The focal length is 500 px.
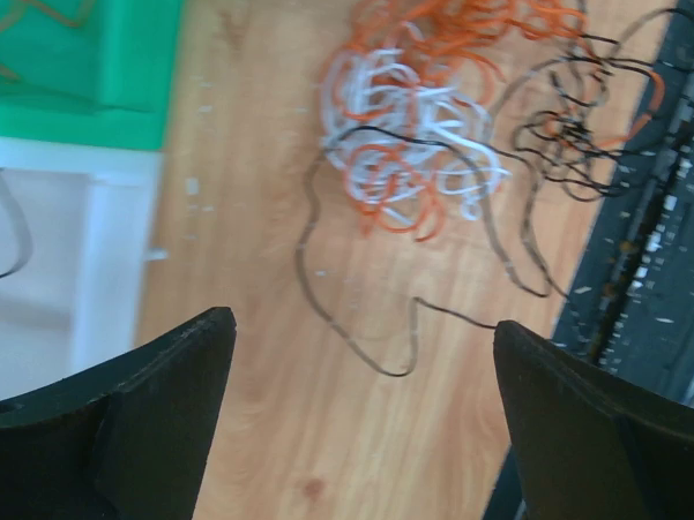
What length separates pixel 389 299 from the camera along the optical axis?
0.903 feet

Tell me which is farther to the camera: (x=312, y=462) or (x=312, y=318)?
(x=312, y=462)

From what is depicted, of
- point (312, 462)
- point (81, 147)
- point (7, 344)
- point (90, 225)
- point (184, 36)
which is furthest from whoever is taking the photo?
point (312, 462)

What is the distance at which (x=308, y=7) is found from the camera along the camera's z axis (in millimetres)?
228

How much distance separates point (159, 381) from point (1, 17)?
0.688 feet

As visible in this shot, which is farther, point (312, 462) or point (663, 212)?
point (312, 462)

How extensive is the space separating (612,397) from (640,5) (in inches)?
9.12

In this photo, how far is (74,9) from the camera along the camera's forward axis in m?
0.220

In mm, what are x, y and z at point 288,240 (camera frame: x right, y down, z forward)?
(-30, -10, 262)

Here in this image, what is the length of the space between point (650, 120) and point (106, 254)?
275 mm

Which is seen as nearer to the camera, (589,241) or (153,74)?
(153,74)

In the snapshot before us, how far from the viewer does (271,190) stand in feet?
0.832

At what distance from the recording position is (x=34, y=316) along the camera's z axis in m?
0.263

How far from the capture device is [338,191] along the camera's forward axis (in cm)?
25.6

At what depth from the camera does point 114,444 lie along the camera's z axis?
8.3 cm

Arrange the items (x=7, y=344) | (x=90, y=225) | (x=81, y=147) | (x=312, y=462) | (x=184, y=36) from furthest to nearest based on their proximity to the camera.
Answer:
(x=312, y=462), (x=7, y=344), (x=184, y=36), (x=90, y=225), (x=81, y=147)

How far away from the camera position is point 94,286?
0.219 meters

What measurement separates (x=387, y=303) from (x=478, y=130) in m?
0.103

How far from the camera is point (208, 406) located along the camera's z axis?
0.428ft

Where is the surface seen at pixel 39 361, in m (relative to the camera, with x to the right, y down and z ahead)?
(-0.163, 0.054, 0.269)

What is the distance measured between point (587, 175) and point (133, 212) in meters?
0.226

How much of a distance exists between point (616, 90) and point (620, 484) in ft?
0.760

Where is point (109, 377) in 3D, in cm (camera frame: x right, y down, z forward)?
(-4.4, 2.2, 9.3)
